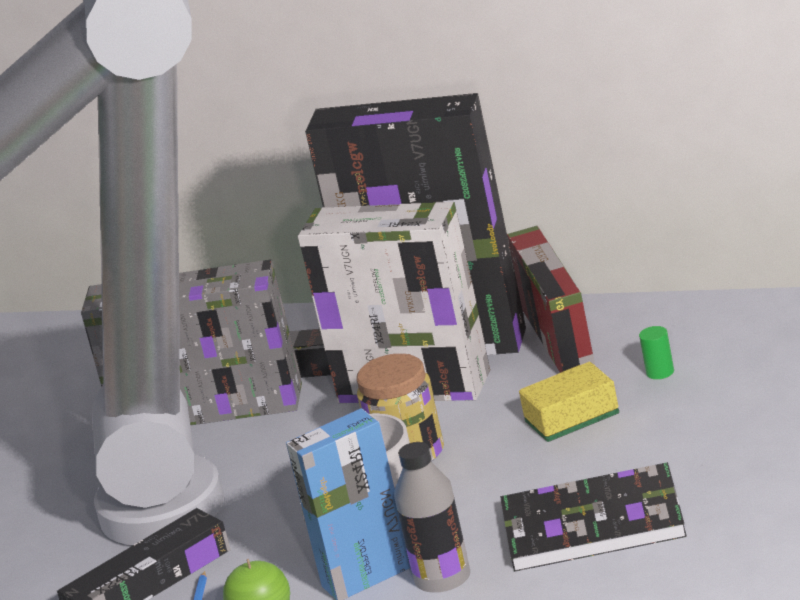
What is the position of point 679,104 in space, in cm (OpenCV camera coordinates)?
(31.4, -22.0, 358.0)

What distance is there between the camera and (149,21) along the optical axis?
3.011 metres

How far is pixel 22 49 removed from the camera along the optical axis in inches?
149.16

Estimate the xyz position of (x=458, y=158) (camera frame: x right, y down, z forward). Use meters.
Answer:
(0.062, -0.149, 3.357)

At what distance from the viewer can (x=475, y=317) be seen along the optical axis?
3399mm

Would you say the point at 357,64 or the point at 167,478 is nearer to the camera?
the point at 167,478

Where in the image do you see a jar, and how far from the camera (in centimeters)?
[402,396], 325.2 centimeters

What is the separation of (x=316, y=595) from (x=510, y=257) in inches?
20.35

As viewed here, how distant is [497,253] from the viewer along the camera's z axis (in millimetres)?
3406

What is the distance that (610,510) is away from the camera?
10.249 feet

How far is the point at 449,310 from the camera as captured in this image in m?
3.343

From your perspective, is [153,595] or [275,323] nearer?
[153,595]

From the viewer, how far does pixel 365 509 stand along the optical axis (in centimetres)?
308.2

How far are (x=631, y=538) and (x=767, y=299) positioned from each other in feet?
1.559

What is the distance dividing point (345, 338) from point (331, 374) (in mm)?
51

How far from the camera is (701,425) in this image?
325.9 cm

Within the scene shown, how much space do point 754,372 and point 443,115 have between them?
16.64 inches

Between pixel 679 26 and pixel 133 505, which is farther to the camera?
pixel 679 26
